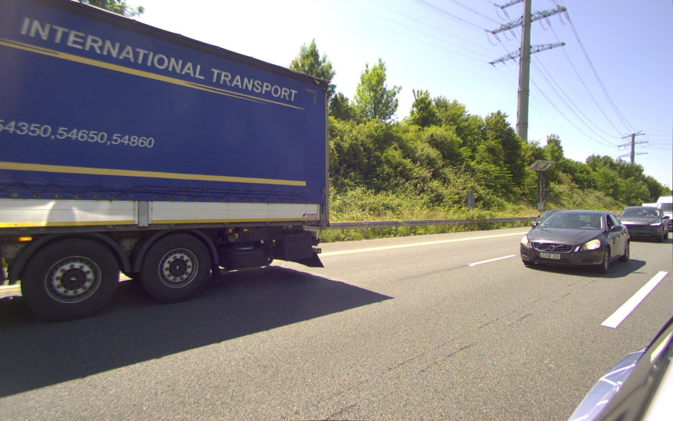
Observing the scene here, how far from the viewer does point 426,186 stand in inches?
1042

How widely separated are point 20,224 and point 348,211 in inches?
631

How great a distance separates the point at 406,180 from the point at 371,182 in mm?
3636

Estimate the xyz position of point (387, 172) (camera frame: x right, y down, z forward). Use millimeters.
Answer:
(4283, -2486, 26710)

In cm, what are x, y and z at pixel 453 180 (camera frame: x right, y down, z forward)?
(1051, -216, 3022)

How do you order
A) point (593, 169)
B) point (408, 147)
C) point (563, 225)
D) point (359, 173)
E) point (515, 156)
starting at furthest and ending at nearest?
1. point (593, 169)
2. point (515, 156)
3. point (408, 147)
4. point (359, 173)
5. point (563, 225)

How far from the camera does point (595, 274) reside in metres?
7.87

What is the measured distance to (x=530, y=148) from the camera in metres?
52.3

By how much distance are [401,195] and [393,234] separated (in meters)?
7.37

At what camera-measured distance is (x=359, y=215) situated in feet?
56.6

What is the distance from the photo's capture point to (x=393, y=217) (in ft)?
63.7

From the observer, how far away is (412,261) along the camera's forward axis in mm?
9574

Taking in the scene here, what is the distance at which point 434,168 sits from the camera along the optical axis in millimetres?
30389

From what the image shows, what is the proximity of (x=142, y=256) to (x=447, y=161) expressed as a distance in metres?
31.9

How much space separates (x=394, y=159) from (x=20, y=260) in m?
23.9

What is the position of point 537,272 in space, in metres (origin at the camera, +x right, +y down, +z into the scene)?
(4.74, 1.46, 8.05)

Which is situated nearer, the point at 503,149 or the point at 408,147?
the point at 408,147

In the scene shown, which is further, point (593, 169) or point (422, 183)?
point (593, 169)

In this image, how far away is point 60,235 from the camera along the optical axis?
4.43 metres

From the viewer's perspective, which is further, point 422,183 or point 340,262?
point 422,183

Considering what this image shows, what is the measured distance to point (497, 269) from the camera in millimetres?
8313

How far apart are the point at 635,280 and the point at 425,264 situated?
423 cm

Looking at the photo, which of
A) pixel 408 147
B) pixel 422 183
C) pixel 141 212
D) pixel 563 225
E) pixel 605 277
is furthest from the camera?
pixel 408 147
